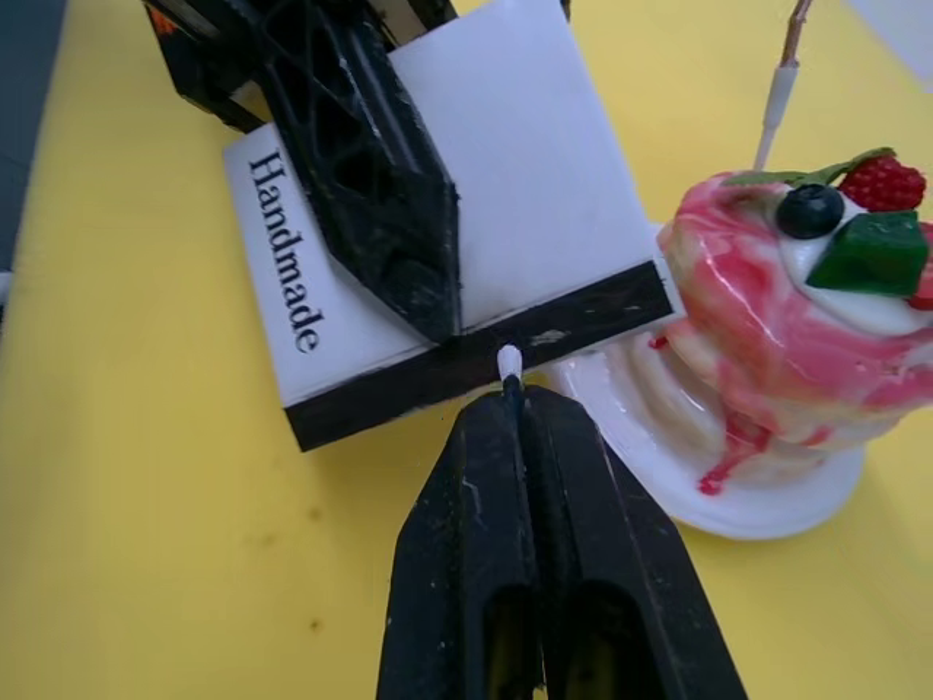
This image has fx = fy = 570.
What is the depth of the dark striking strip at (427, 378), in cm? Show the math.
Real size: about 8.3 cm
Edges: (294, 431), (662, 287)
Size in pixels = sqrt((662 - 294)^2 + (431 - 287)^2) = 395 px
Distance = focal length * real size / size in pixels = 570 * 8.3 / 395 = 12.0 cm
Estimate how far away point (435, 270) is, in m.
0.110
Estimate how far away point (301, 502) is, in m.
0.151
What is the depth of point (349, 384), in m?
0.121
